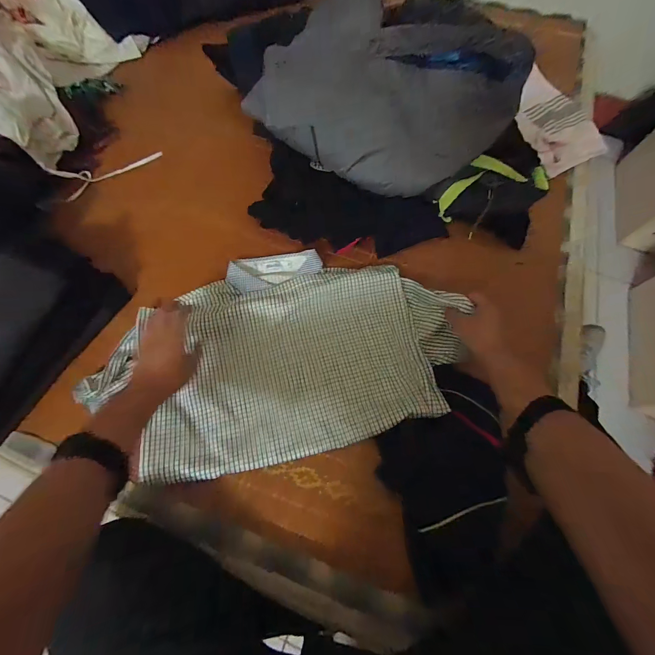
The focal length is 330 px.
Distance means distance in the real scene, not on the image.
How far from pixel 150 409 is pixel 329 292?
364 millimetres

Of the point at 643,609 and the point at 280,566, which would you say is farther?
the point at 280,566

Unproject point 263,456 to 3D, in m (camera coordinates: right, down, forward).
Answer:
(-0.104, 0.208, 0.541)

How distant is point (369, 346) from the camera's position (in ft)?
2.031

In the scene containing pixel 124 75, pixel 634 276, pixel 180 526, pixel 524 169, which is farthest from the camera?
pixel 634 276

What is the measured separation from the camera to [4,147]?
24.04 inches

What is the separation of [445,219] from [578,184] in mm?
417

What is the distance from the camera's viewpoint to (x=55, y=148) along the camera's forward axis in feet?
2.300

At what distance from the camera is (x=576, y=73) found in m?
0.993

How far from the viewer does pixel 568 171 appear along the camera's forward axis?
82.1 cm

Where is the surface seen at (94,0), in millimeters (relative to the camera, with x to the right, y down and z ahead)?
(-639, -897, 837)

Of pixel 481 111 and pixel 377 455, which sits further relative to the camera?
pixel 481 111

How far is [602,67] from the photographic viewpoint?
4.300ft

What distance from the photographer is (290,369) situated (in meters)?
0.592

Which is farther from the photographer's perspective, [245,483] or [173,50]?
[173,50]

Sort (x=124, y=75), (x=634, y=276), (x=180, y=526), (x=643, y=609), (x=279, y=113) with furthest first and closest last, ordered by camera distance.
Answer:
(x=634, y=276) > (x=124, y=75) > (x=279, y=113) > (x=180, y=526) > (x=643, y=609)

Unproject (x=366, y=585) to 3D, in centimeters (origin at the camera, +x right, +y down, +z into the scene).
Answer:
(5.5, 37.0, 49.0)

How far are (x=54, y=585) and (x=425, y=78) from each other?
86.4 cm

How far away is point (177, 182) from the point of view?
828 mm

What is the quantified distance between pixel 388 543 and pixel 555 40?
4.817ft

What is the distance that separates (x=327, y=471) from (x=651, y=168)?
157.3 centimetres

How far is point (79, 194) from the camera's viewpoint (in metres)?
0.717

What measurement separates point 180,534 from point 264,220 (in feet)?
2.012
